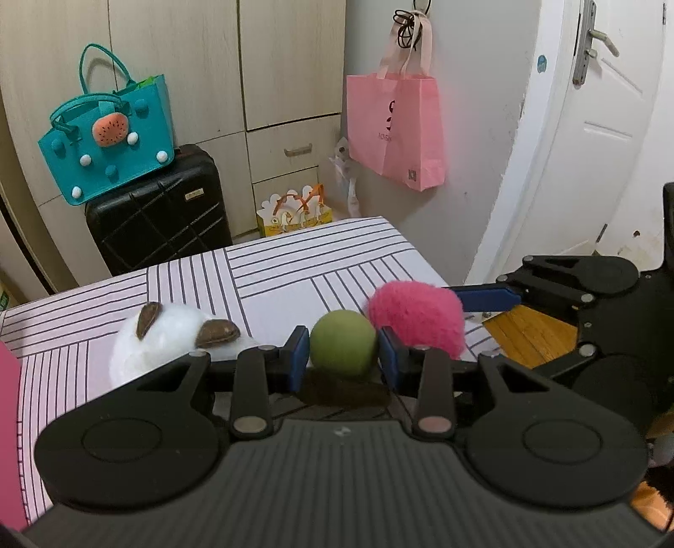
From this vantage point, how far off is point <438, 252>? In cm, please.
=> 79.6 cm
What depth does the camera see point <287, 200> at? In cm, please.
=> 102.4 cm
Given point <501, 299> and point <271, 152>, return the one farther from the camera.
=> point <271, 152>
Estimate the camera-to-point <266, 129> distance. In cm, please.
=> 87.7 cm
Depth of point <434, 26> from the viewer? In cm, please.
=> 53.0 cm
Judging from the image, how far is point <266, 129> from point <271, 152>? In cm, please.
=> 8.1 cm
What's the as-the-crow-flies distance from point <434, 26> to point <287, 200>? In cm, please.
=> 70.1 cm
